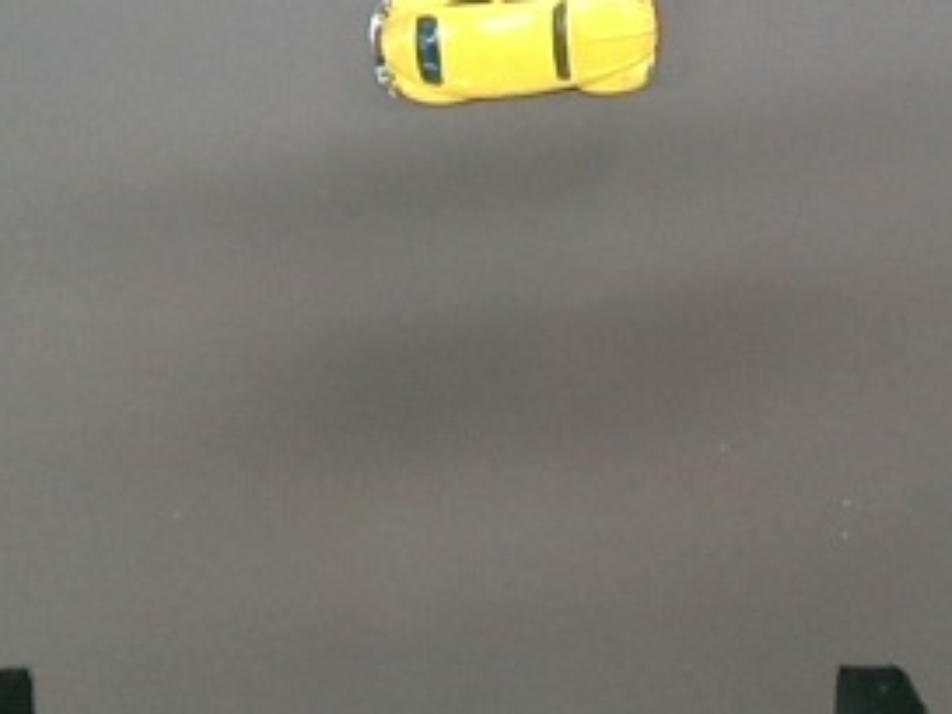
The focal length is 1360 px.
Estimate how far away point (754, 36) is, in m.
0.54
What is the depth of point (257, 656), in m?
0.60
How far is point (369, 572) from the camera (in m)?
0.59
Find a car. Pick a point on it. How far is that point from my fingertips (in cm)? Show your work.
Where the fingertips would meet: pixel (440, 689), depth ≈ 16.4 cm
Car: pixel (516, 36), depth ≈ 50.5 cm
Forward = object depth - fingertip depth = 50.5 - 16.4 = 34.1 cm
Right of the fingertips ≈ 0.7 cm
Down from the fingertips ≈ -11.4 cm
Total distance = √(forward² + right² + down²) = √(34.1² + 0.7² + (-11.4)²) = 36.0 cm
